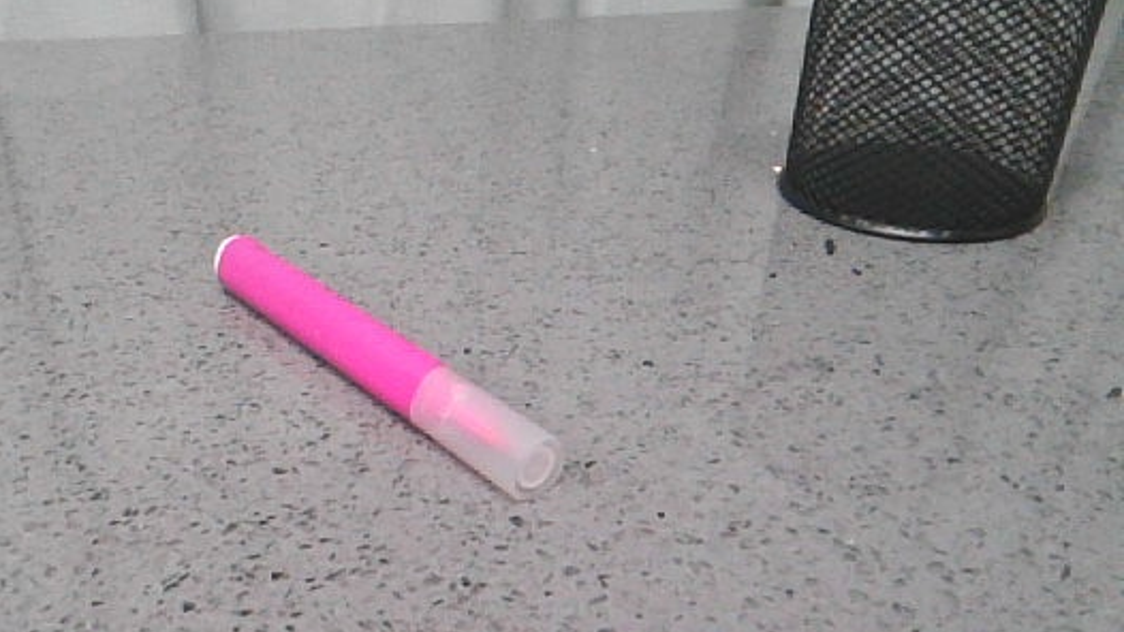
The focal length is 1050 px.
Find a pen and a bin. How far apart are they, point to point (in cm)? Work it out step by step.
Pen: pixel (375, 364), depth ≈ 24.6 cm
Bin: pixel (945, 101), depth ≈ 30.4 cm
Gap in the image plane ≈ 17.9 cm
Depth gap = 30.4 - 24.6 = 5.8 cm
Distance = √(gap in the image plane² + depth gap²) = √(17.9² + 5.8²) = 18.8 cm
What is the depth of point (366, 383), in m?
0.250
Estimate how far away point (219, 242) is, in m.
0.329
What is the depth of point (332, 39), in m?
0.527
